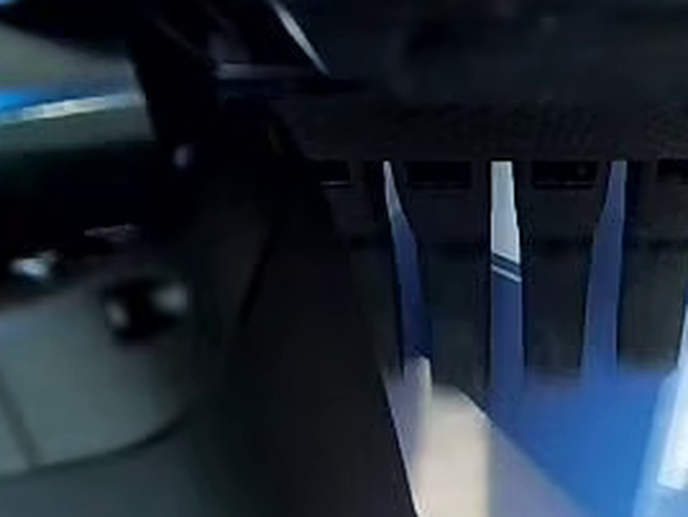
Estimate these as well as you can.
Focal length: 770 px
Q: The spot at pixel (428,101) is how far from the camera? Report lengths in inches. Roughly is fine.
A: It's about 3 in away.
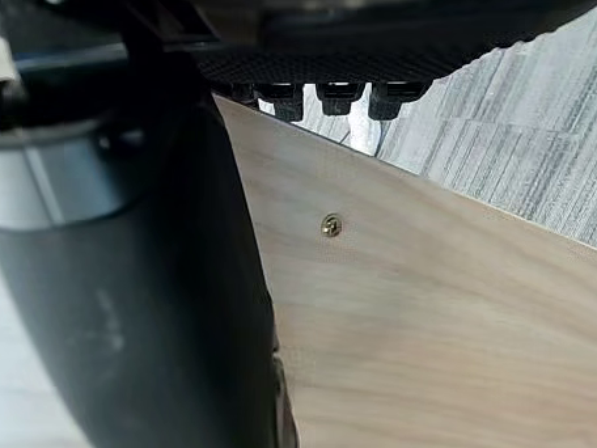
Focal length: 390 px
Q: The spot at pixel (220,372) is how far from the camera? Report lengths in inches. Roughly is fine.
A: It's about 3 in away.
